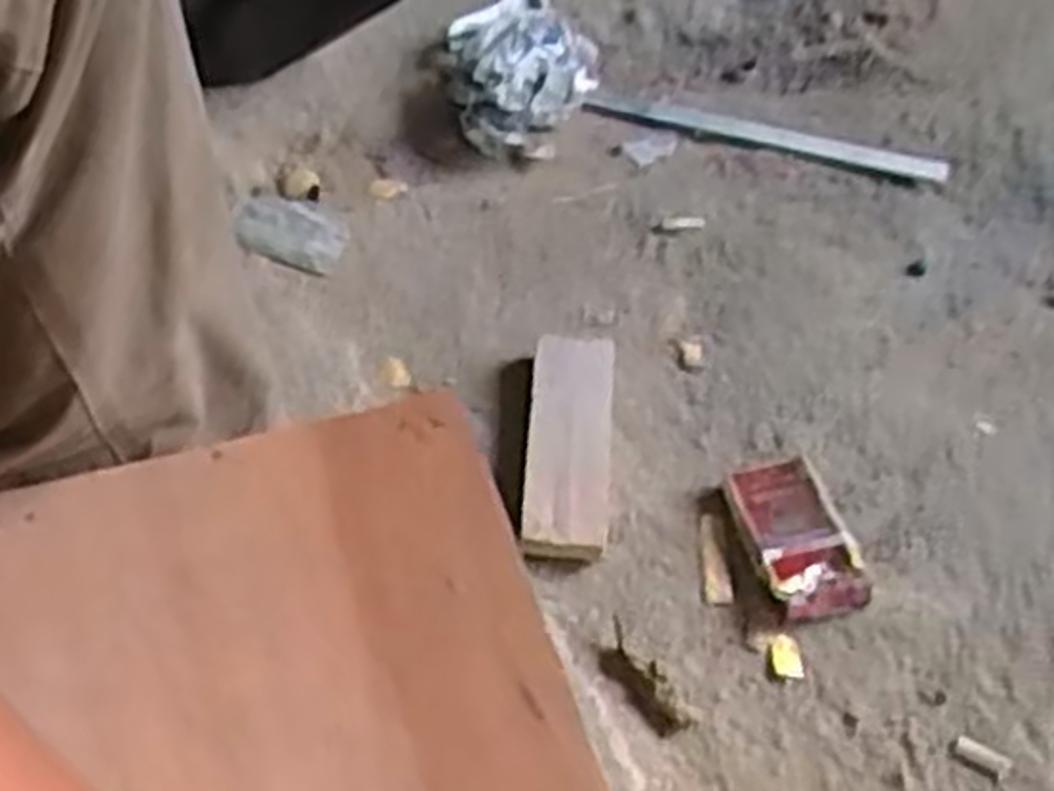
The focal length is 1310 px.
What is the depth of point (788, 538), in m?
0.76
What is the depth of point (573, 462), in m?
0.79
